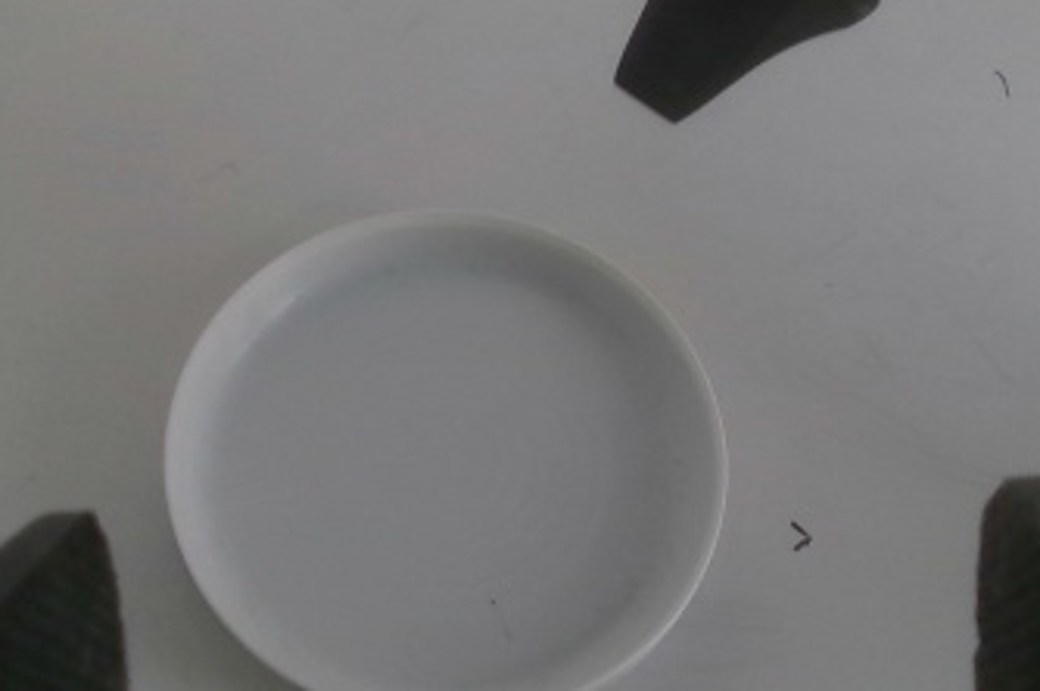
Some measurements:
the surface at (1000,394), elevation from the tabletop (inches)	0
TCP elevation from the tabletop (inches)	14
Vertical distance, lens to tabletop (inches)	18
